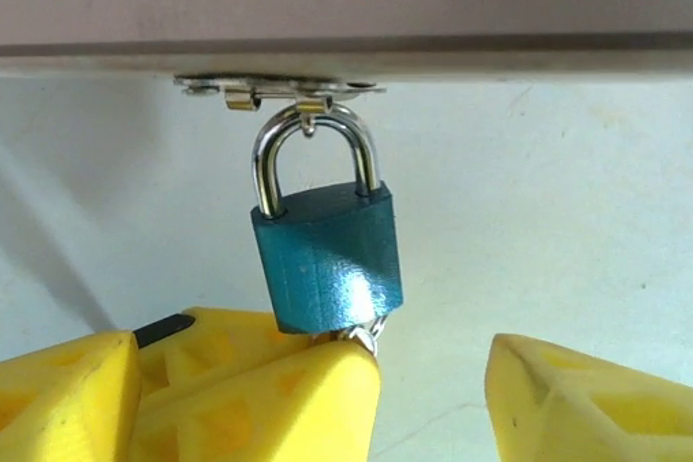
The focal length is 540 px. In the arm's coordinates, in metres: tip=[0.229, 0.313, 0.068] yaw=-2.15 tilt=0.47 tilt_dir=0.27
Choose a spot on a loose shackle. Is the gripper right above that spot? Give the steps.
Loose shackle: pixel (310, 151)
Spot straight below the gripper: (315, 361)
Error right in the image ≈ -0.021 m
Error up in the image ≈ 0.030 m
Image right, in the arm's axes = (cos(yaw), sin(yaw)) = (cos(-2.15), sin(-2.15)) = (-0.547, -0.837)
Image up, in the arm's axes = (-sin(yaw), cos(yaw)) = (0.837, -0.547)
Move = error right × image right + error up × image up = -0.021 × (-0.547, -0.837) + 0.030 × (0.837, -0.547) = (0.037, 0.001) m
Goal = tip + move = (0.229, 0.313) + (0.037, 0.001) = (0.266, 0.314) m
Distance to move = √(0.037² + 0.001²) = 0.037 m
Lined up (within 0.02 m)? 0.037 ≥ 0.02, so no
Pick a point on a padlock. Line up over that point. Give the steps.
Padlock: pixel (324, 259)
Spot straight below the gripper: (315, 361)
Error right in the image ≈ 0.002 m
Error up in the image ≈ 0.019 m
Image right, in the arm's axes = (cos(yaw), sin(yaw)) = (cos(-2.15), sin(-2.15)) = (-0.547, -0.837)
Image up, in the arm's axes = (-sin(yaw), cos(yaw)) = (0.837, -0.547)
Move = error right × image right + error up × image up = 0.002 × (-0.547, -0.837) + 0.019 × (0.837, -0.547) = (0.015, -0.012) m
Goal = tip + move = (0.229, 0.313) + (0.015, -0.012) = (0.244, 0.301) m
Distance to move = √(0.015² + (-0.012)²) = 0.019 m
Lined up before the move (within 0.02 m)? 0.019 < 0.02, so yes
